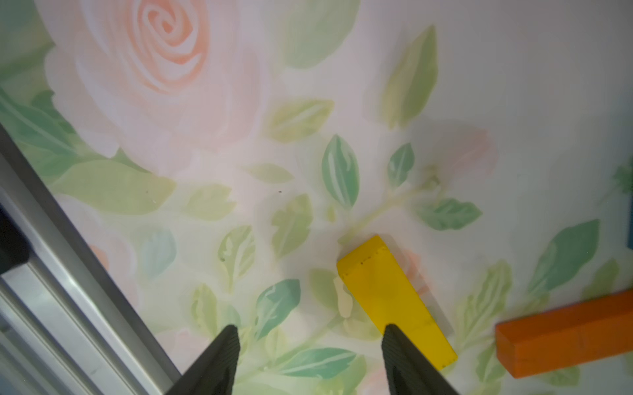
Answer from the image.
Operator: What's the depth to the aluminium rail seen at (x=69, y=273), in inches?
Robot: 5.2 in.
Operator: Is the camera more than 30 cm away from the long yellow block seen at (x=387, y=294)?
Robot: No.
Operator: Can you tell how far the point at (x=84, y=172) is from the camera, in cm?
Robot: 11.9 cm.
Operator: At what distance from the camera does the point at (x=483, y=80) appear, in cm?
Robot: 11.5 cm.
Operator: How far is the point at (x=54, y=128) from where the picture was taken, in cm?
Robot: 11.3 cm.
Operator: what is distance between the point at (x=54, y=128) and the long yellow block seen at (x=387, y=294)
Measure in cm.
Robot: 19.7 cm.
